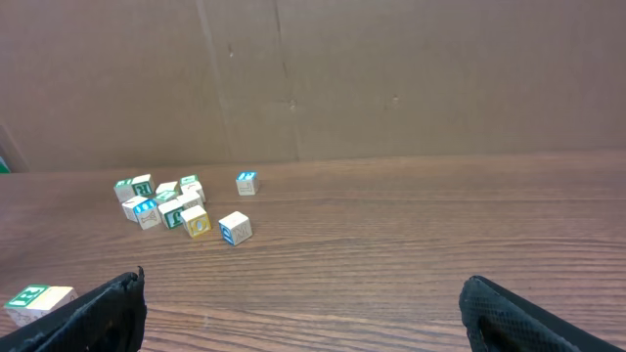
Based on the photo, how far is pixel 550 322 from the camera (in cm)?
6.5

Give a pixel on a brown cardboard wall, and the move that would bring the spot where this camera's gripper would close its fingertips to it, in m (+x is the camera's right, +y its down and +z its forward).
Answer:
(392, 79), offset (0.145, -0.202, 0.462)

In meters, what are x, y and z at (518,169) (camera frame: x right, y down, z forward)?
(0.338, -0.008, 0.511)

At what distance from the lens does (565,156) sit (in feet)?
1.735

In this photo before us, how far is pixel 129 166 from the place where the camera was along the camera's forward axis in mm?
770

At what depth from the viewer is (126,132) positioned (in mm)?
725

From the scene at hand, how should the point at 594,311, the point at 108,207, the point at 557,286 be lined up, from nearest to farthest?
the point at 594,311
the point at 557,286
the point at 108,207

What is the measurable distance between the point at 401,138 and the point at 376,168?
0.265ft

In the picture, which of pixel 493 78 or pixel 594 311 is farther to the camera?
pixel 493 78

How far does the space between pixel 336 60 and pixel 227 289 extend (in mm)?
414

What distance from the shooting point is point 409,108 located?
57.3cm

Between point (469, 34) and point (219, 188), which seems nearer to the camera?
point (469, 34)

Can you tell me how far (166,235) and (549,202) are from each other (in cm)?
53.5

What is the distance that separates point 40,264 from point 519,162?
750 mm

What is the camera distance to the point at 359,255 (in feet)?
1.225

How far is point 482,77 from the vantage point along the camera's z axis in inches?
20.81

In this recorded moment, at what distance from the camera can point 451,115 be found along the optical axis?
1.855 feet

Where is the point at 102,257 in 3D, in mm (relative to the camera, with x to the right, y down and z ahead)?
(-287, 115, 435)
